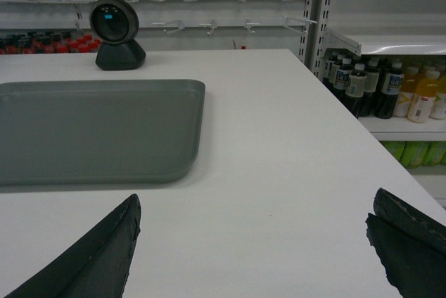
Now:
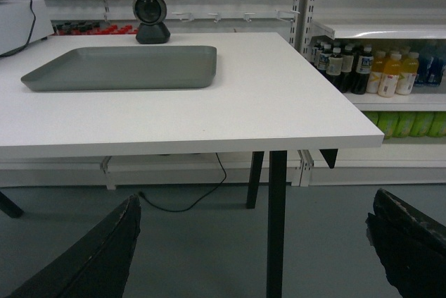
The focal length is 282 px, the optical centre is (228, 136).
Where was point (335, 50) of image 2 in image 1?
[357, 67]
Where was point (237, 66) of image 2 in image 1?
[237, 117]
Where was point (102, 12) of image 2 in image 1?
[73, 19]
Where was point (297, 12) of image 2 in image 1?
[309, 19]
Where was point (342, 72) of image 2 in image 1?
[365, 92]
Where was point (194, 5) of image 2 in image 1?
[184, 11]
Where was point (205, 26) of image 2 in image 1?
[198, 35]
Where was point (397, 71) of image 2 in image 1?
[434, 92]
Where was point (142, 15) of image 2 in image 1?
[103, 31]
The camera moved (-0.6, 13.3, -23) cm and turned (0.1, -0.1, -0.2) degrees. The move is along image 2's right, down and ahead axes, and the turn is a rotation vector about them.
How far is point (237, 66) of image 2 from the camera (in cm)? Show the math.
In image 1: (237, 117)
Lens distortion: small
Corrected for the turn = (237, 117) rotated by (-0.1, 0.1, 0.2) degrees = (238, 118)
Shift in y = 118 − 66 = 52 px
Pixels from centre = 118 − 136 = -18 px
Depth = (focal length × move down − pixels from centre × move ahead) / shift = (282 × 13.3 − (-18) × (-23)) / 52 = (3750.6 − 414) / 52 = 3336.6 / 52 = 64.2 cm
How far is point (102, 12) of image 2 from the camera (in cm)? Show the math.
In image 1: (73, 19)
Lens distortion: small
Corrected for the turn = (73, 19) rotated by (-0.1, 0.1, 0.2) degrees = (74, 19)
Shift in x = 74 − 102 = -28 px
Pixels from centre = 74 − 228 = -154 px
Depth = (focal length × move right − pixels from centre × move ahead) / shift = (282 × (-0.6) − (-154) × (-23)) / (-28) = (-169.2 − 3542) / (-28) = -3711.2 / (-28) = 132.5 cm
